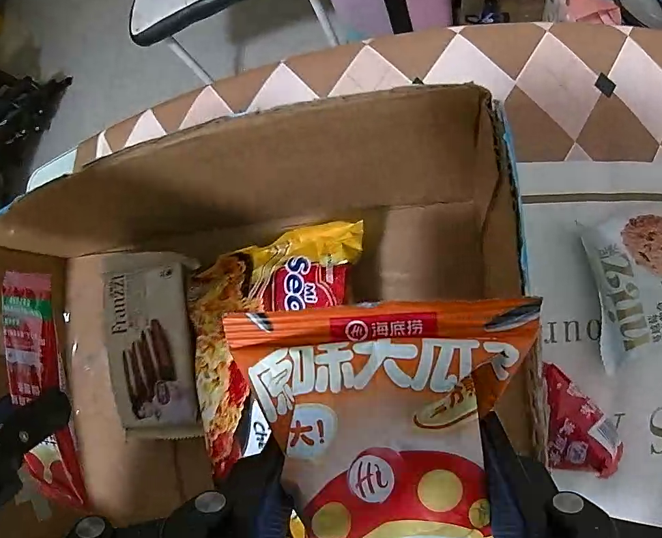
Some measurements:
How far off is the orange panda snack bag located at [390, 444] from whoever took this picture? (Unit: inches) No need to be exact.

4

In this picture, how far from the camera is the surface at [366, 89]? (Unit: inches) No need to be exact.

10

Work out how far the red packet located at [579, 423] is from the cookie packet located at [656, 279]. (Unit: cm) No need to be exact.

8

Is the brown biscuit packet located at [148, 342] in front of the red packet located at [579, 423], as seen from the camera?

No.

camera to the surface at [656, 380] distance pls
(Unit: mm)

173

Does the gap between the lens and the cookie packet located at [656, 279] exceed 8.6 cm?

Yes.

